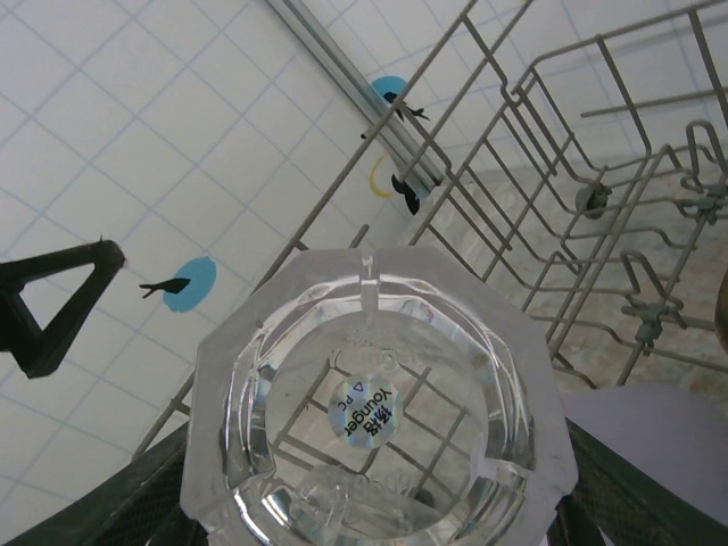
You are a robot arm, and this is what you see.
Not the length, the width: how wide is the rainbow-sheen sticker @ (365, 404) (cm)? 1.5
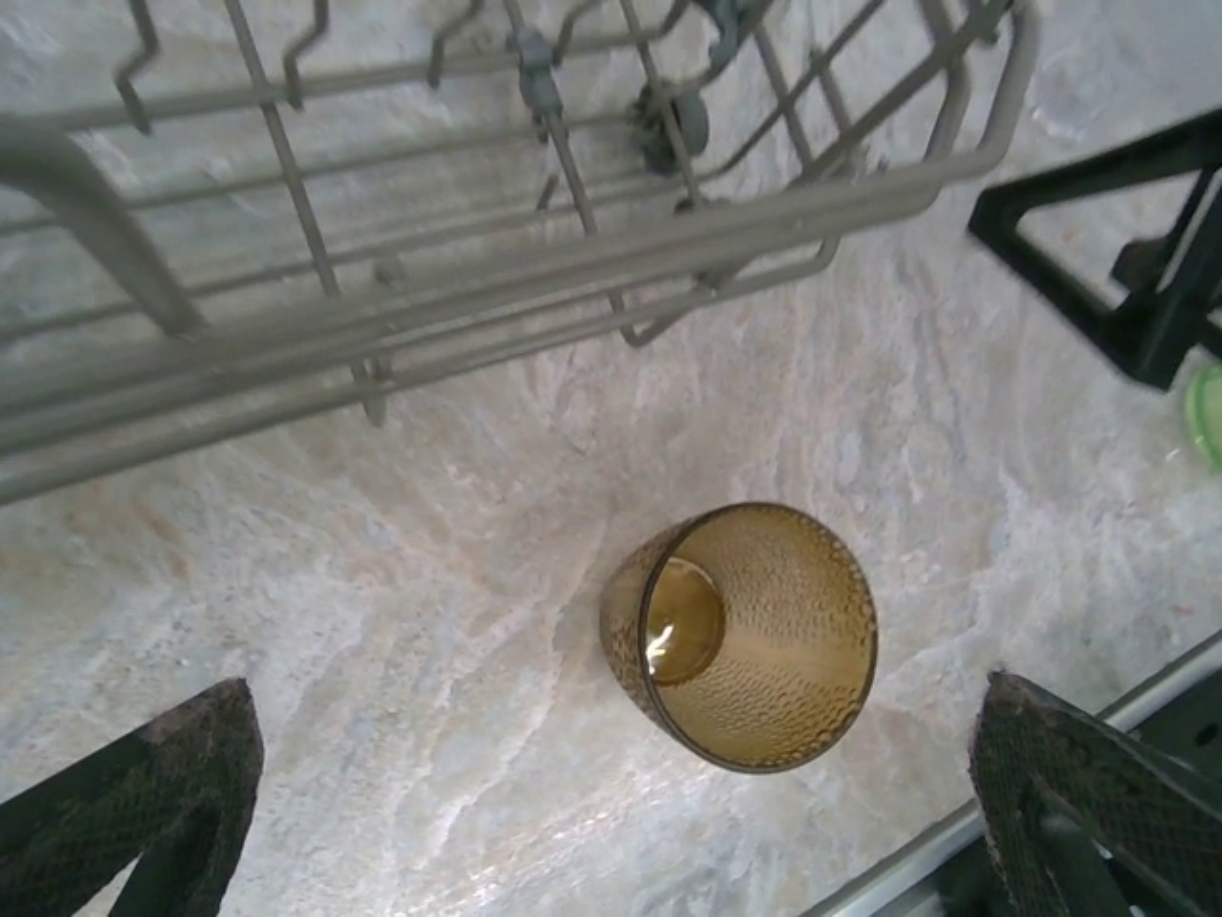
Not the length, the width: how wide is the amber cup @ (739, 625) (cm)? 7.3
